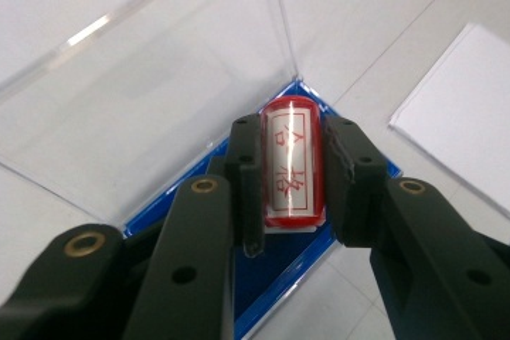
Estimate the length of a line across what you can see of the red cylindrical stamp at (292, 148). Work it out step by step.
Physical size: about 4.4 cm
Edge pixels: (290, 96), (295, 227)
Size in the image = sqrt((295 - 290)^2 + (227 - 96)^2) = 131 px
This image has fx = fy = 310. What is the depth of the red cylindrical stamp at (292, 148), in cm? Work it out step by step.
Depth = focal length * physical size / size in the image = 310 * 4.4 / 131 = 10.4 cm
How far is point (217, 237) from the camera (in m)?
0.062
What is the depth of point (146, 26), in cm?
21.6
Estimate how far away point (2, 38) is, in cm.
21.1
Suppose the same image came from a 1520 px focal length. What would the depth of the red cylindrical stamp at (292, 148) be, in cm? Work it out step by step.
Depth = focal length * physical size / size in the image = 1520 * 4.4 / 131 = 51.1 cm
